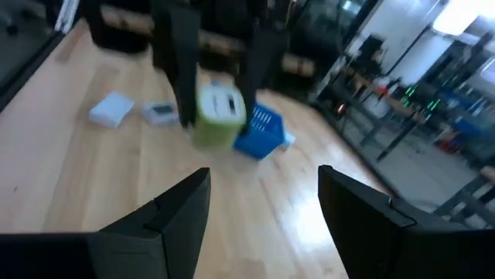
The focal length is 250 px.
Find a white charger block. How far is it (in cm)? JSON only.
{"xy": [112, 108], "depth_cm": 33.1}
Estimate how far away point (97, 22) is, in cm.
17.1
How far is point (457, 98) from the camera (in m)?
3.856
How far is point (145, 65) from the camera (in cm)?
51.8
